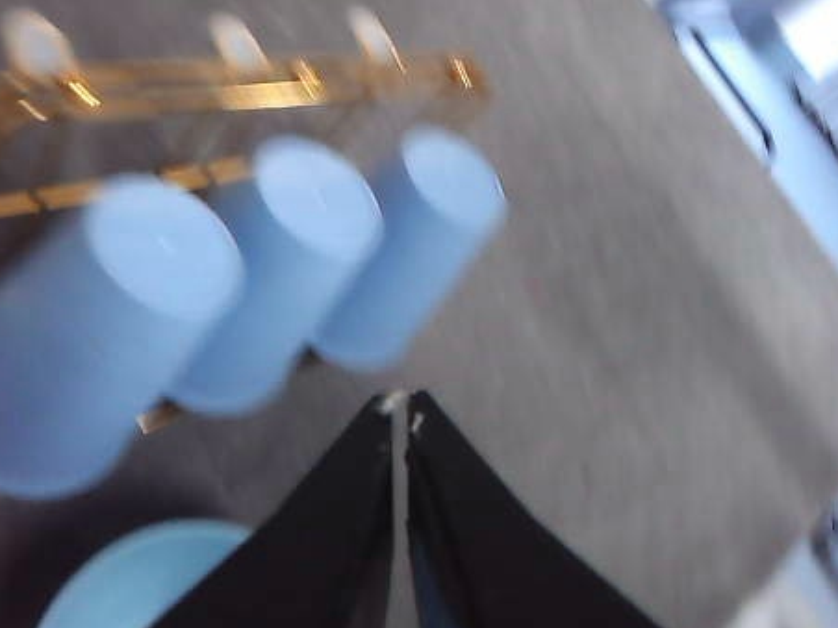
Centering the tool tip on the cup at [38, 380] calls for a sideways translation of 12.2 cm left.
For the fingertips to be even with the cup at [38, 380], the arm must advance 14.1 cm.
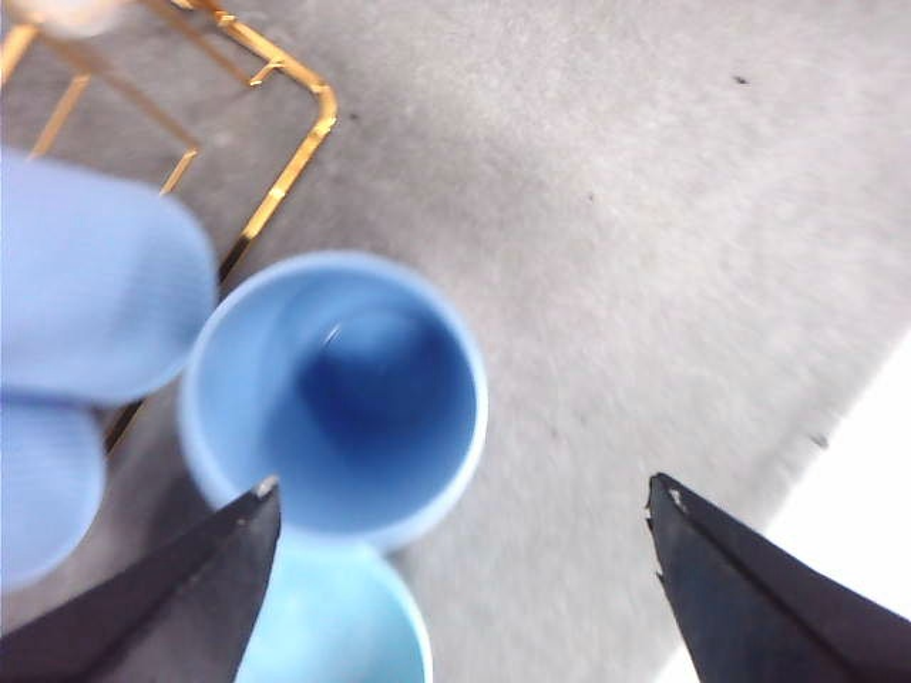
Centering the tool tip on the cup at [333, 377] calls for a sideways translation of 5.8 cm left.
For the fingertips to be even with the cup at [333, 377], the arm must advance 15.1 cm.
